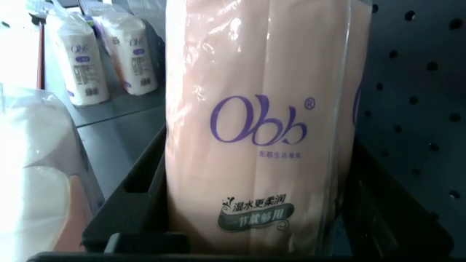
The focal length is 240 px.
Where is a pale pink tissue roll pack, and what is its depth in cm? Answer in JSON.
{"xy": [266, 55], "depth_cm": 6.5}
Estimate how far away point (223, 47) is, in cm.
6.5
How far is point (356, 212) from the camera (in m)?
0.086
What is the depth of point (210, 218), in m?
0.077
